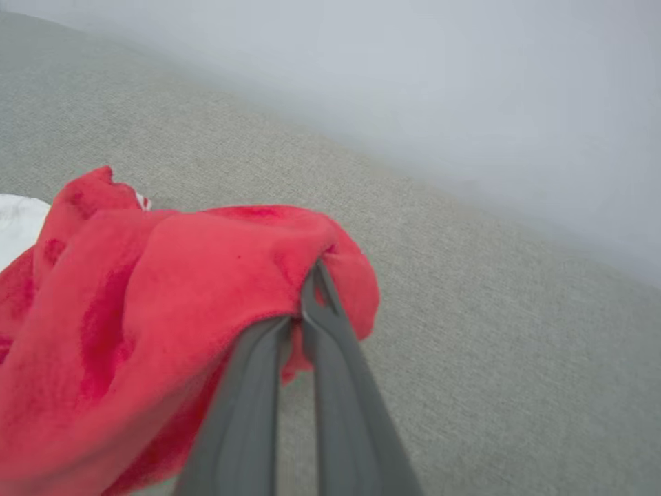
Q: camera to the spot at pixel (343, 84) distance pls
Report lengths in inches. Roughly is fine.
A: Depth: 18 inches.
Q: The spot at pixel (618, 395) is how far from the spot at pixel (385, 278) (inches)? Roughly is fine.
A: roughly 7 inches
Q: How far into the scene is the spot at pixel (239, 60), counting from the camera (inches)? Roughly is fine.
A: Depth: 19 inches.
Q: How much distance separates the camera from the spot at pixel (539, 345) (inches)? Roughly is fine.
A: Depth: 10 inches.
